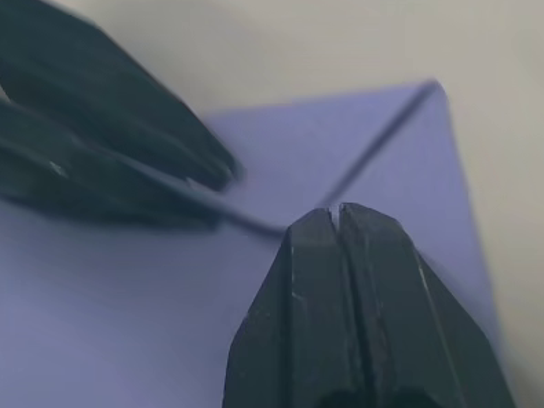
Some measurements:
viewer distance to the spot at pixel (295, 167) ... 0.107 meters.
the spot at pixel (58, 73) depth (from camera) ... 0.098 meters.
the spot at pixel (466, 389)/the spot at pixel (215, 206) farther from lens ... The spot at pixel (215, 206).
